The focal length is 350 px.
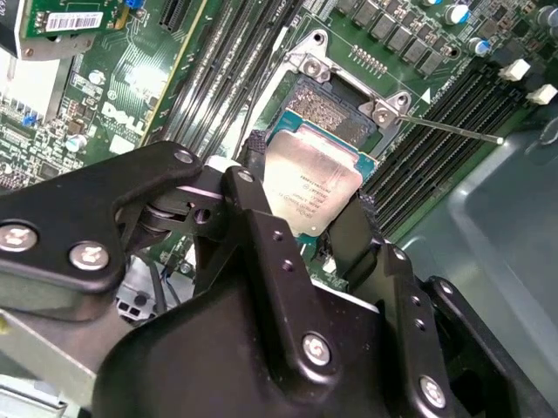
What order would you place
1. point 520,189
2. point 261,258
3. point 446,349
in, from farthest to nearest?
point 520,189
point 446,349
point 261,258

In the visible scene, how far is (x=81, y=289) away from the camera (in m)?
0.06

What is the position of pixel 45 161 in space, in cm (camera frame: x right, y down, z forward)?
(-15.0, -3.0, 22.2)

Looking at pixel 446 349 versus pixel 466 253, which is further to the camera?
pixel 466 253

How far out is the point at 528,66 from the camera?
15.8 cm

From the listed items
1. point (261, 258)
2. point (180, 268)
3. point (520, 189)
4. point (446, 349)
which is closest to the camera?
point (261, 258)

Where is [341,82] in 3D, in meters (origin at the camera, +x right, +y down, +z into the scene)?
(0.034, -0.066, 0.183)

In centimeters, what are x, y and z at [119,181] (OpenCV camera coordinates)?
(-3.8, -0.6, 8.2)

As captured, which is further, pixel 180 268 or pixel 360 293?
pixel 180 268

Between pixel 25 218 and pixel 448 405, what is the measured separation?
8.6 centimetres

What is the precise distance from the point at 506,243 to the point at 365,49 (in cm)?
11.8

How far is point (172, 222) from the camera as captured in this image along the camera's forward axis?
10.1 cm

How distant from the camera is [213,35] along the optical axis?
0.17 m

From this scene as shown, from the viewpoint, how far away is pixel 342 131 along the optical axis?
7.74 inches

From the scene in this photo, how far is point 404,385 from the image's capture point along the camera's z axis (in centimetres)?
6.6

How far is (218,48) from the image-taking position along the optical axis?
177 millimetres

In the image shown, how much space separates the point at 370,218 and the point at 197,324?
93 millimetres

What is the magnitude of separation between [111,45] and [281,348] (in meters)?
0.19

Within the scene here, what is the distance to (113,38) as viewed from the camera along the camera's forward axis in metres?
0.18

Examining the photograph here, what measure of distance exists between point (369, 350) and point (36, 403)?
24.6 cm

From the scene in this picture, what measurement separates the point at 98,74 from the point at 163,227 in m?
0.14

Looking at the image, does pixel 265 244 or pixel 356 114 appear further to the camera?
pixel 356 114

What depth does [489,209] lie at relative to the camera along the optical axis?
185 mm
